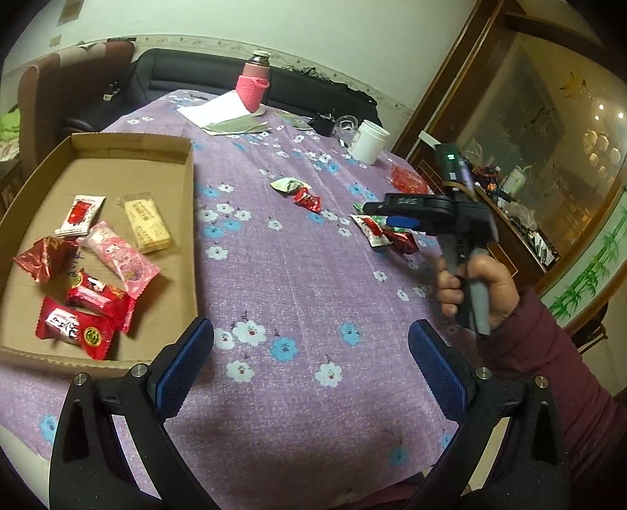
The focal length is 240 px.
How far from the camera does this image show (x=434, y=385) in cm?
8.0

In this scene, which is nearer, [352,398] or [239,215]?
[352,398]

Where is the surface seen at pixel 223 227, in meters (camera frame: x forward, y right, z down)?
(0.255, -0.096, -0.032)

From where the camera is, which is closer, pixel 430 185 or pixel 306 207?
pixel 306 207

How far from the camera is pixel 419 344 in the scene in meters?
0.10

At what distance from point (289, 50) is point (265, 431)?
1941 mm

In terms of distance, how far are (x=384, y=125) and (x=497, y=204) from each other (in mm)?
1230

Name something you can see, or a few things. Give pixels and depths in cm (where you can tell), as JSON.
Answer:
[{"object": "red pack", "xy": [75, 332]}, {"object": "shallow cardboard box", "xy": [188, 184], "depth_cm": 23.7}, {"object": "pink pack", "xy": [122, 261], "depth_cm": 14.5}]

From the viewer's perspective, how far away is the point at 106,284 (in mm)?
130

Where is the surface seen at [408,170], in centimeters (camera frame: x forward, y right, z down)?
(68.3, 30.8, -27.0)

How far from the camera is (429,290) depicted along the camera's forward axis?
0.33m

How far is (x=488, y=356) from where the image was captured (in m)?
0.21

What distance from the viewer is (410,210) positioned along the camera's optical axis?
248 mm

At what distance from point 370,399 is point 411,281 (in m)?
0.20

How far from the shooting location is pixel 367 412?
0.17 meters

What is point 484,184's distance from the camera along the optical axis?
3.342 ft

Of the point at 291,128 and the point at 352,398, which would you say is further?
the point at 291,128

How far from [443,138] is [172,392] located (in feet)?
6.22
